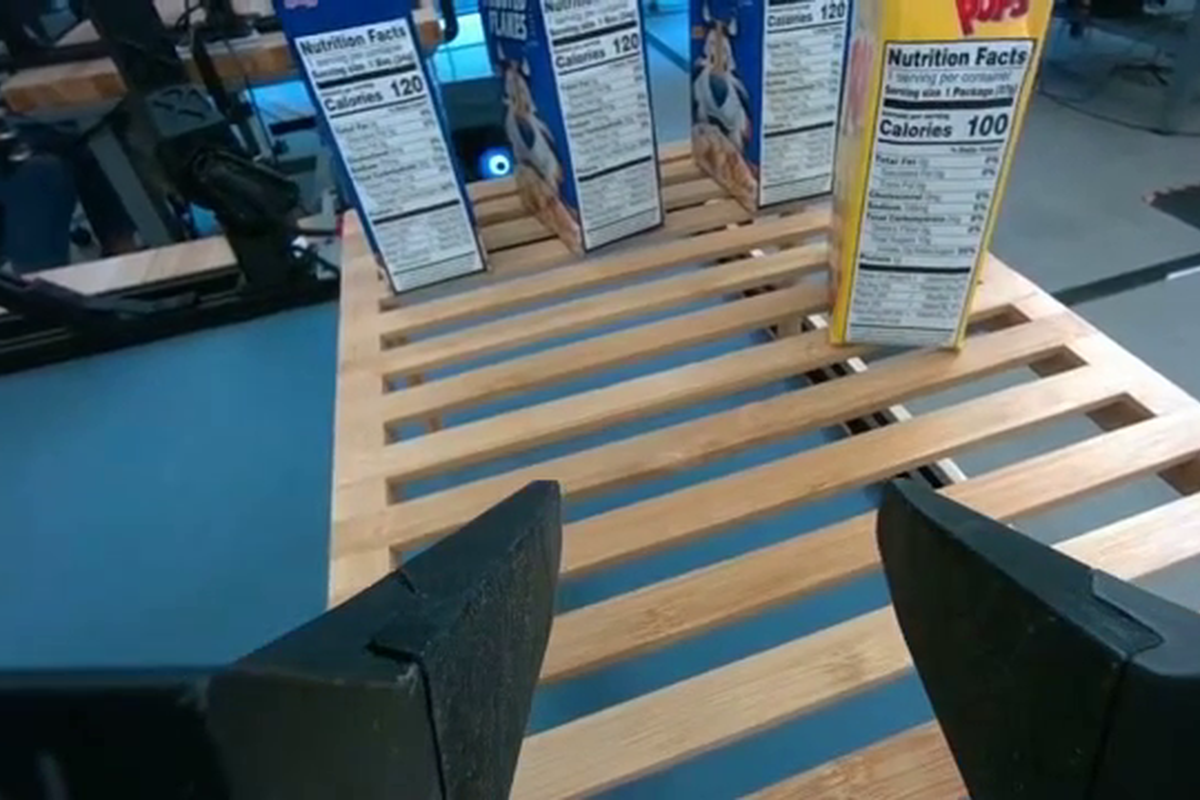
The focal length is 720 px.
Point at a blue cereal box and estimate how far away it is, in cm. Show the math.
Location: (354, 43)
Endpoints: (336, 151), (444, 115)
Size in pixels = √((444 − 336)² + (151 − 115)²) = 114 px
Physical size ≈ 4.0 cm
Depth = focal length × physical size / size in pixels = 720 × 4.0 / 114 = 25.3 cm
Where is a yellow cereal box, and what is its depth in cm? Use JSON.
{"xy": [943, 63], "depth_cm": 17.5}
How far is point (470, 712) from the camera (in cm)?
6.8
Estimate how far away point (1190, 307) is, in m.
1.78
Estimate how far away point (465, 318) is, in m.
0.28
